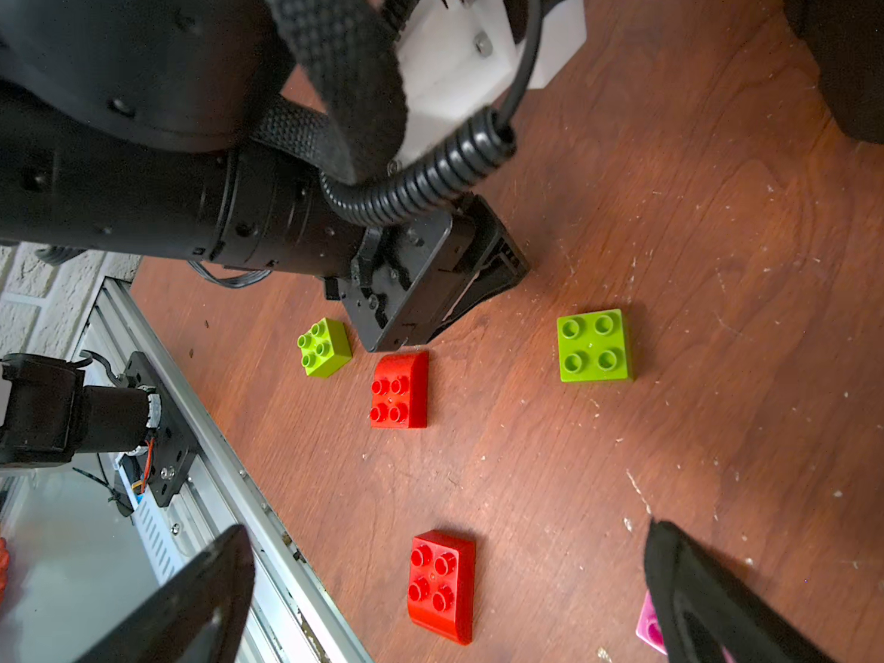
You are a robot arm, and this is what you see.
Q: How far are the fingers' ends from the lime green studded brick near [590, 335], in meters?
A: About 0.129 m.
